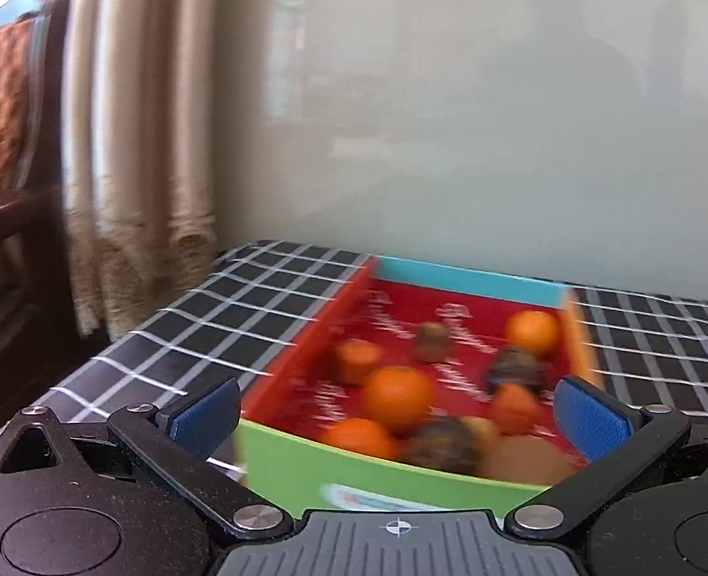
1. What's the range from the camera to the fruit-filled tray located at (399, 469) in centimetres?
18.0 centimeters.
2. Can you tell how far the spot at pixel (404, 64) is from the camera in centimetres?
54.8 centimeters.
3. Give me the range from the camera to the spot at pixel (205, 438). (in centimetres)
11.2 centimeters.
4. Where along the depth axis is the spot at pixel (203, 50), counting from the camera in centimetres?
54.7 centimeters.
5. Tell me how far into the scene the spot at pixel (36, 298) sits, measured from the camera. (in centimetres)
61.4 centimeters.
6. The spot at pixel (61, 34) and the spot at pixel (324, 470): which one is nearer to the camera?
The spot at pixel (324, 470).
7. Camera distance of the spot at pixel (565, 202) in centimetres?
54.3 centimeters.
